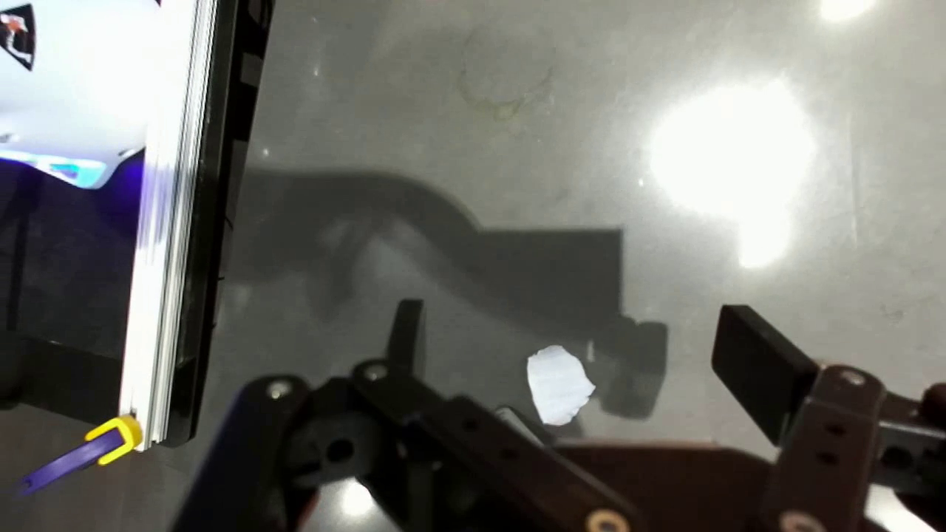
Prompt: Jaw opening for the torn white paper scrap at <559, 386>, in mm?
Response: 34 millimetres

